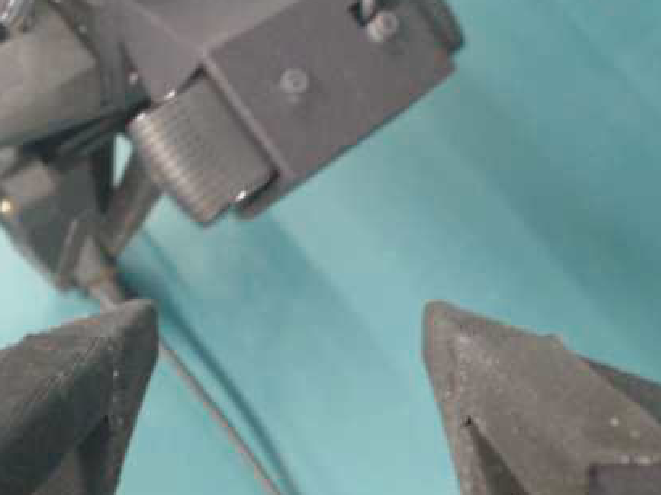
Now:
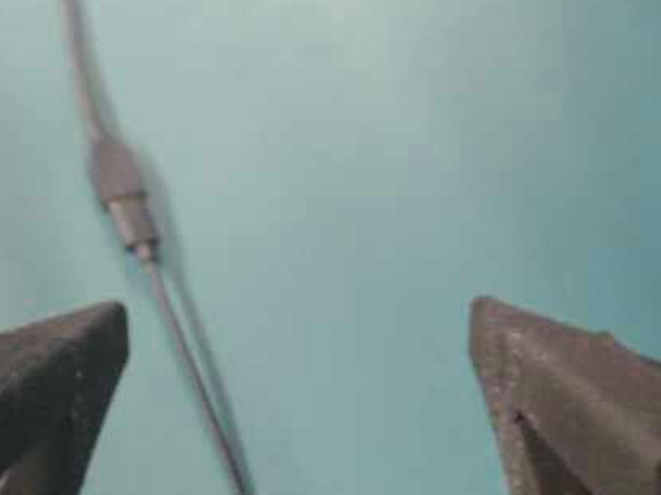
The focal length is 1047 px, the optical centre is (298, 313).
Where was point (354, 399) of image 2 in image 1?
[321, 450]
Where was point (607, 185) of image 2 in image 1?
[471, 198]
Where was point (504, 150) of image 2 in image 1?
[378, 181]
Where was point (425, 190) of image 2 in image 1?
[322, 234]
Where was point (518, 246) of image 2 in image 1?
[415, 272]
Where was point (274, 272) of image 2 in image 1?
[213, 346]
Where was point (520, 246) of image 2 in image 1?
[416, 271]
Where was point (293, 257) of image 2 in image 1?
[226, 327]
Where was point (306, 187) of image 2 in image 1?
[216, 254]
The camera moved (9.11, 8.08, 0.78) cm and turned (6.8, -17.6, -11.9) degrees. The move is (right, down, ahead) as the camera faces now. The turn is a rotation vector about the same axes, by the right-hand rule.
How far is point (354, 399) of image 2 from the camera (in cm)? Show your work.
Same point in image 1: (321, 450)
Lens distortion: small
Without the rotation = (321, 450) rotated by (-6.8, 17.6, 11.9) degrees = (612, 627)
Shift in x = 612 − 354 = 258 px
Pixels from centre = 612 − 298 = 314 px
Depth = (focal length × move right − pixels from centre × move ahead) / shift = (1047 × 9.11 − 314 × 0.78) / 258 = (9538.17 − 244.92) / 258 = 9293.25 / 258 = 36.0 cm
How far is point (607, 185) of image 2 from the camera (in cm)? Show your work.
Same point in image 1: (471, 198)
Lens distortion: small
Without the rotation = (471, 198) rotated by (-6.8, 17.6, 11.9) degrees = (837, 395)
Shift in x = 837 − 607 = 230 px
Pixels from centre = 837 − 298 = 539 px
Depth = (focal length × move right − pixels from centre × move ahead) / shift = (1047 × 9.11 − 539 × 0.78) / 230 = (9538.17 − 420.42) / 230 = 9117.75 / 230 = 39.6 cm
